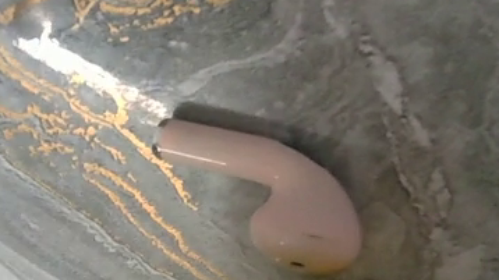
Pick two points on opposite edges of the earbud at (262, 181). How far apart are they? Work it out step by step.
Actual size ≈ 3.0 cm
Opposite edges: (199, 124), (350, 262)
Apparent size = √((350 - 199)² + (262 - 124)²) = 205 px
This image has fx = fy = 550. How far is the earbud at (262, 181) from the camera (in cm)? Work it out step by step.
Depth = focal length × actual size / apparent size = 550 × 3.0 / 205 = 8.0 cm
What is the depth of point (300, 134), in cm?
7.9
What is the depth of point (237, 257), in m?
0.089
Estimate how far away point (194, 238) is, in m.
0.089
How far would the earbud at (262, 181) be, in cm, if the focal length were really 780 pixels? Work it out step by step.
Depth = focal length × actual size / apparent size = 780 × 3.0 / 205 = 11.4 cm
